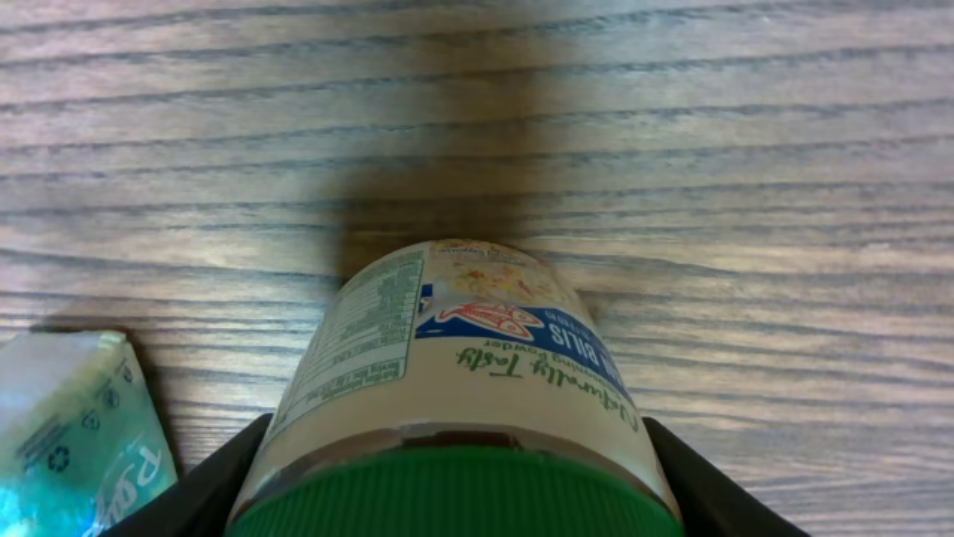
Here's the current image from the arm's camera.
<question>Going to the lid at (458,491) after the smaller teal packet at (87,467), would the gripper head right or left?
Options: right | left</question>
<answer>right</answer>
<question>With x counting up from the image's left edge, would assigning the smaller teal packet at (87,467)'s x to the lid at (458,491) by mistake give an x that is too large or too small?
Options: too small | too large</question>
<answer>too small</answer>
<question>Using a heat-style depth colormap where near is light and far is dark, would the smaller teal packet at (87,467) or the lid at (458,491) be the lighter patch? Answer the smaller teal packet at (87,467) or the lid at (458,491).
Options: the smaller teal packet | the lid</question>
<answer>the lid</answer>
